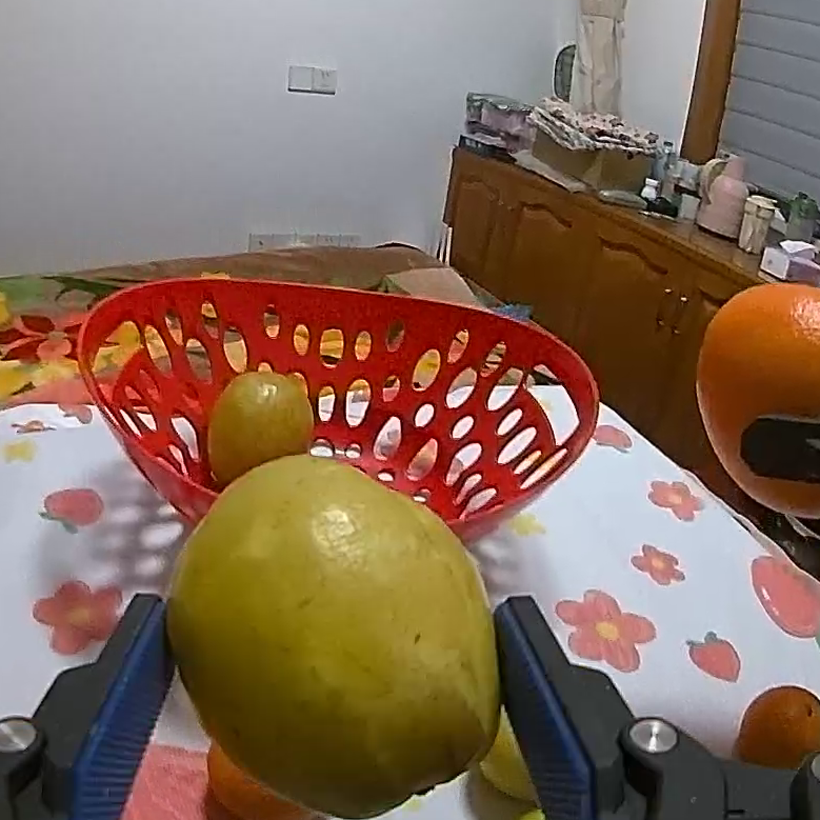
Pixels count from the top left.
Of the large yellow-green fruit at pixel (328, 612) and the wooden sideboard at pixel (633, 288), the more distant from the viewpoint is the wooden sideboard.
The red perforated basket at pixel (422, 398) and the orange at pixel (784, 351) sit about 24.6 cm from each other.
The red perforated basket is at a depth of 39.3 cm.
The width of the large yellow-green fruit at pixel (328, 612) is 5.5 cm.
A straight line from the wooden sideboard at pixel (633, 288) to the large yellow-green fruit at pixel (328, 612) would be 173.0 cm long.
